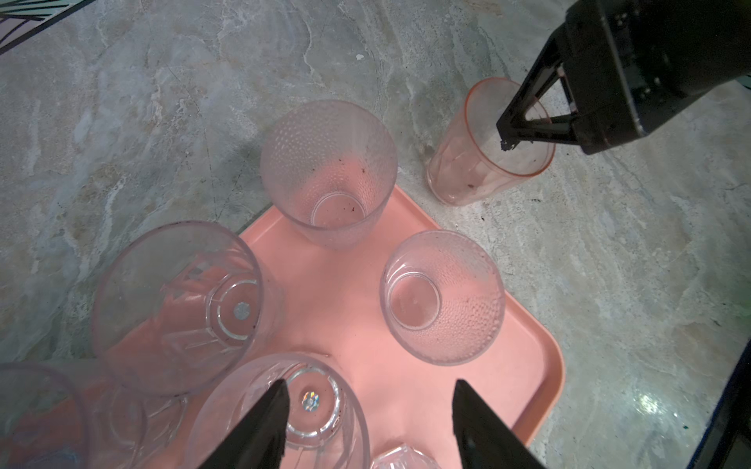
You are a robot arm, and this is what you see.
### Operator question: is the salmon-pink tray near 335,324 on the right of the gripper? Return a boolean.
False

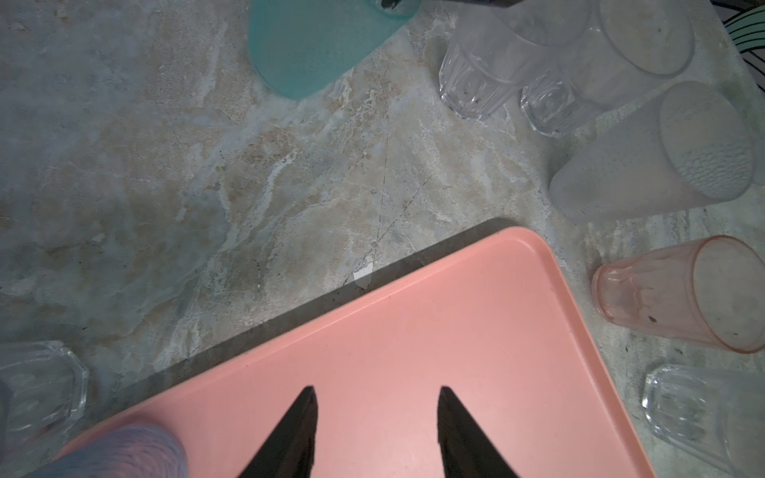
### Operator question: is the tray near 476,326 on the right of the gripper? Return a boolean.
True

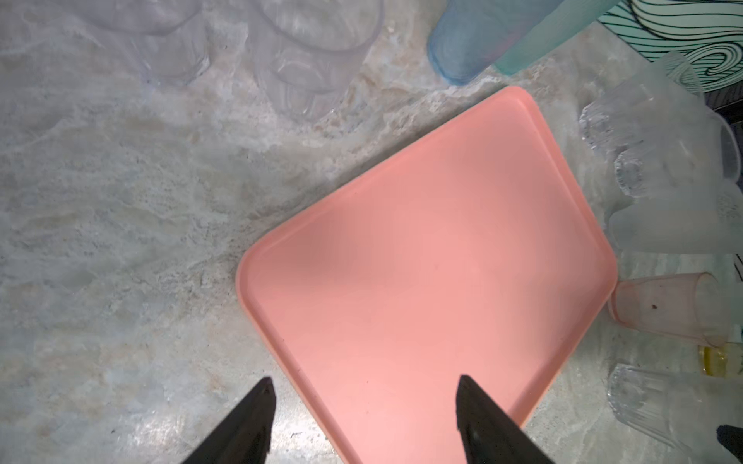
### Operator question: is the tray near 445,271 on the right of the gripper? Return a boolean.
True

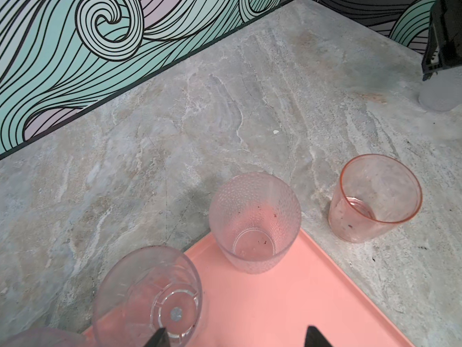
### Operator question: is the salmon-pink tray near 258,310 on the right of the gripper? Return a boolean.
True

